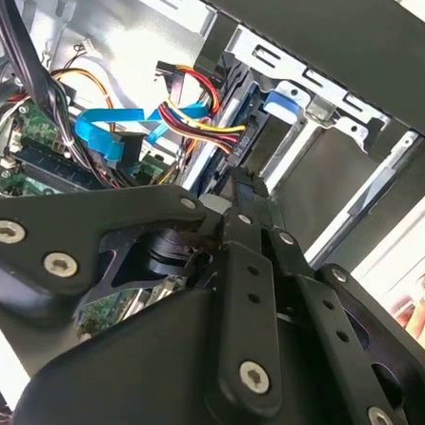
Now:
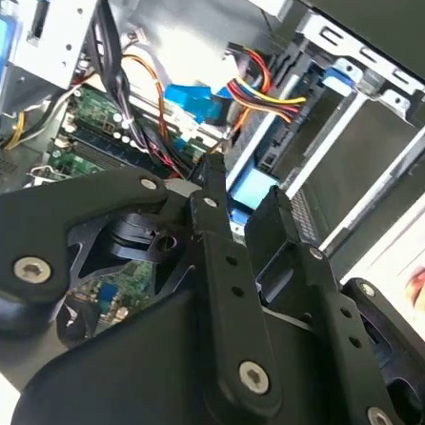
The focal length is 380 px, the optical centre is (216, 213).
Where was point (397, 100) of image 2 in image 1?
[354, 128]
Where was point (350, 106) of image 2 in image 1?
[300, 134]
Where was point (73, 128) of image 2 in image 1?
[18, 147]
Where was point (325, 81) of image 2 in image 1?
[266, 107]
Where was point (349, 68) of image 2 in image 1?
[293, 91]
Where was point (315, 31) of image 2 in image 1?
[247, 51]
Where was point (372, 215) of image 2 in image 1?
[328, 258]
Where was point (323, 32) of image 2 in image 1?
[257, 52]
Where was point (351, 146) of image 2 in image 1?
[319, 168]
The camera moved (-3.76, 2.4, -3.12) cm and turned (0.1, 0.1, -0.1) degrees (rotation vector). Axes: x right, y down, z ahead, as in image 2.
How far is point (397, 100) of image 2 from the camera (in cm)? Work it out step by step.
Same point in image 1: (354, 128)
Lens distortion: small
Corrected for the turn = (354, 128) rotated by (-0.1, -0.1, 0.1) degrees = (353, 129)
Parallax in x = 353 - 397 = -44 px
Pixels from centre = 353 - 216 = 137 px
Depth = (focal length · move right - pixels from centre · move ahead) / parallax = (380 · (-3.76) - 137 · (-3.12)) / (-44) = (-1428.8 - (-427.44)) / (-44) = -1001.36 / (-44) = 22.8 cm
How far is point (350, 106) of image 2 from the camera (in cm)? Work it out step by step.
Same point in image 1: (300, 134)
Lens distortion: small
Corrected for the turn = (300, 134) rotated by (-0.1, -0.1, 0.1) degrees = (299, 135)
Parallax in x = 299 - 350 = -51 px
Pixels from centre = 299 - 216 = 83 px
Depth = (focal length · move right - pixels from centre · move ahead) / parallax = (380 · (-3.76) - 83 · (-3.12)) / (-51) = (-1428.8 - (-258.96)) / (-51) = -1169.84 / (-51) = 22.9 cm
